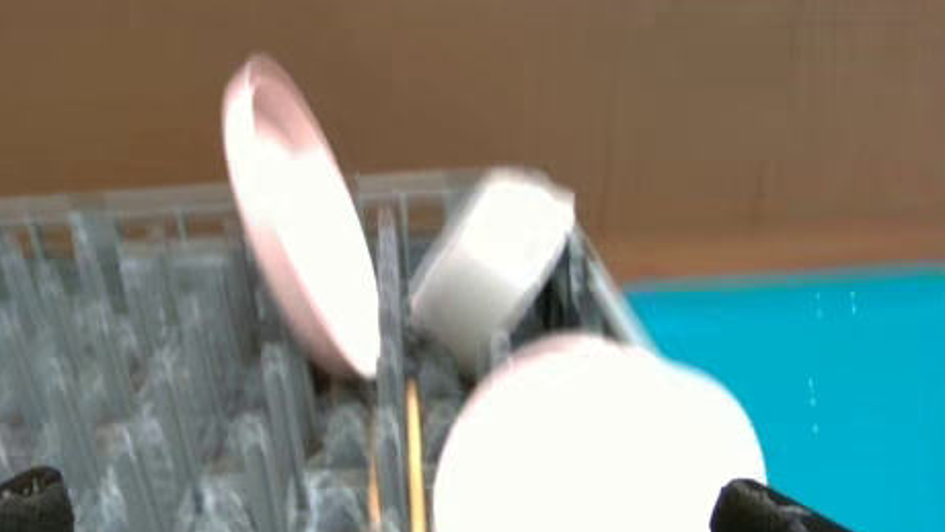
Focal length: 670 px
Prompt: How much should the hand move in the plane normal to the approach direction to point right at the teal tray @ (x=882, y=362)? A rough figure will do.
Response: right by 30cm; down by 16cm

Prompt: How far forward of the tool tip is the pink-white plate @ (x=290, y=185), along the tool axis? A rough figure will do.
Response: 34cm

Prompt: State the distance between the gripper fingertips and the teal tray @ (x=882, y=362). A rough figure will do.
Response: 43cm

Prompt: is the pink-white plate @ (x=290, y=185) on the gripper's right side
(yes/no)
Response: no

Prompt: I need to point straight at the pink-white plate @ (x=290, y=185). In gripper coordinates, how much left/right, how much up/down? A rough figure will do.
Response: left by 7cm; down by 7cm

